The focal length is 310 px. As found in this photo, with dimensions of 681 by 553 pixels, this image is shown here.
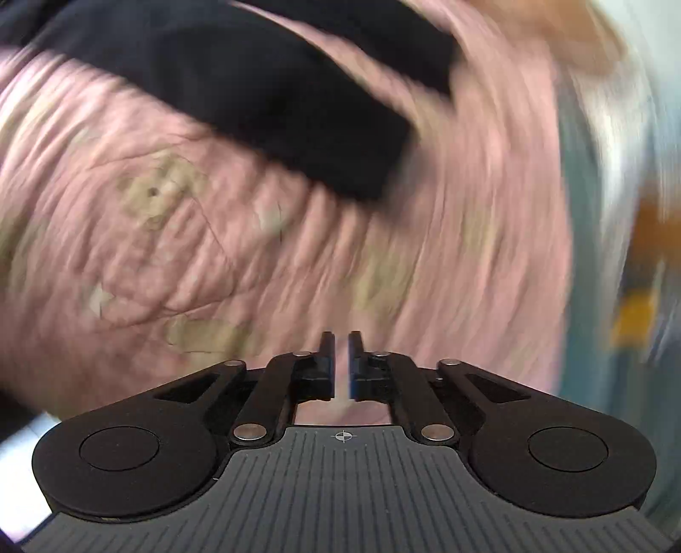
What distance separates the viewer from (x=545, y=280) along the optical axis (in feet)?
1.124

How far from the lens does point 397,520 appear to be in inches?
1.48

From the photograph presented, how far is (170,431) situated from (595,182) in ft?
2.224

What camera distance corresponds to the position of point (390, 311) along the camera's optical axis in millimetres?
265

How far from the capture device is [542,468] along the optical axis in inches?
1.73

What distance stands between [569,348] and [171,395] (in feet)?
1.483

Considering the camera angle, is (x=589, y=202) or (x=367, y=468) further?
(x=589, y=202)

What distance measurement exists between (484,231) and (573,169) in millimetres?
313

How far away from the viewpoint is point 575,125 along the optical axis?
45.1cm

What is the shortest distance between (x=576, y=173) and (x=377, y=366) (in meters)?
0.568

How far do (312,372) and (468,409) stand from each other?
4.8 centimetres

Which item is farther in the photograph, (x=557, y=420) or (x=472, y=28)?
(x=472, y=28)

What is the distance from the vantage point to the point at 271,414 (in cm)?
6.6

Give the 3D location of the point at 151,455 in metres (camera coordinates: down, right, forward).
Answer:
(0.035, -0.038, 0.047)

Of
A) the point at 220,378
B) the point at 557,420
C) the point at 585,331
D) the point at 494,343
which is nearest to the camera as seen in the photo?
the point at 557,420

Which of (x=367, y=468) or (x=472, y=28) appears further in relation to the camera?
(x=472, y=28)

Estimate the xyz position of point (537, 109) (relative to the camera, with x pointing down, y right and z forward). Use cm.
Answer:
(-29.3, 33.6, 43.7)

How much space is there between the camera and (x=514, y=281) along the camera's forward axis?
32.2 cm

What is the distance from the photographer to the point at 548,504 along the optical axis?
3.5cm

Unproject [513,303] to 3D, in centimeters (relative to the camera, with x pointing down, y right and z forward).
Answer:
(3.0, 18.1, 31.6)

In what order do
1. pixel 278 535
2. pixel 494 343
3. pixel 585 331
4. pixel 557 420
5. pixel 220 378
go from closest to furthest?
pixel 278 535, pixel 557 420, pixel 220 378, pixel 494 343, pixel 585 331

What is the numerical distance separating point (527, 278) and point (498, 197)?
101 mm

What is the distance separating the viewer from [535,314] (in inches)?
12.89
